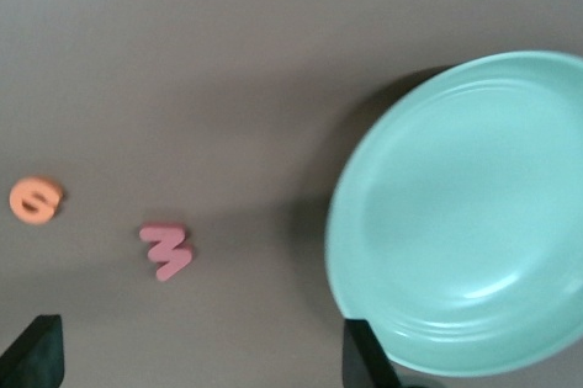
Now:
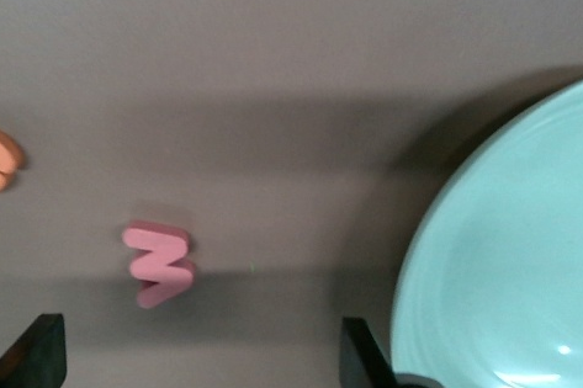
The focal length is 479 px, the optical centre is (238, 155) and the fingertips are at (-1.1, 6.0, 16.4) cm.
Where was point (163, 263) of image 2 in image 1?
[170, 248]
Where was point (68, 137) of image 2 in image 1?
[92, 173]
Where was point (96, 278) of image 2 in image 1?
[125, 266]
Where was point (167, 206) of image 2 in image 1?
[166, 208]
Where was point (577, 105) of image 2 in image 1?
[433, 95]
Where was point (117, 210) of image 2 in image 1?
[133, 217]
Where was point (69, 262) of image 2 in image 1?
[105, 258]
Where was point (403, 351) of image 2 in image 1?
[336, 283]
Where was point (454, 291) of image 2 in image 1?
[369, 231]
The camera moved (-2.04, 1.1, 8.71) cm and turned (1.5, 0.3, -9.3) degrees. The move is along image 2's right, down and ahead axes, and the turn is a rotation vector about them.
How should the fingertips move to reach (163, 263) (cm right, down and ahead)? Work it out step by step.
Match in image 1: (170, 248)
Lens distortion: small, but there's too little parallax to triangulate reliably
Depth ~ 19.2 cm
Right of the camera = (x - centre x) * depth / focal length = (163 - 238) * 19.2 / 479 = -3.0 cm
Down from the camera = (y - centre y) * depth / focal length = (263 - 155) * 19.2 / 479 = 4.3 cm
Offset = (right, down, depth) - fingertips = (-3.0, 4.3, 19.2) - (-1.1, 6.0, 16.4) = (-1.9, -1.7, 2.8) cm
If I closed now, would that point be between the fingertips? no
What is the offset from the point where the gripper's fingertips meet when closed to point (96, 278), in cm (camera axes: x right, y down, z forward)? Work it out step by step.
Match in image 1: (125, 266)
Lens distortion: small
With the camera's turn undone = (125, 266) rotated by (-1.5, -0.3, 9.3) degrees = (104, 259)
Parallax in y = 259 - 278 = -19 px
Pixels from centre = 259 - 155 = 104 px
Depth = (focal length * move down - pixels from centre * move ahead) / parallax = (479 * 1.1 - 104 * 8.71) / (-19) = (526.9 - 905.84) / (-19) = -378.94 / (-19) = 19.9 cm
Right of the camera = (x - centre x) * depth / focal length = (96 - 238) * 19.9 / 479 = -5.9 cm
Down from the camera = (y - centre y) * depth / focal length = (278 - 155) * 19.9 / 479 = 5.1 cm
Offset = (right, down, depth) - fingertips = (-5.9, 5.1, 19.9) - (-1.1, 6.0, 16.4) = (-4.8, -0.9, 3.5) cm
If I closed now, would that point be between the fingertips? no
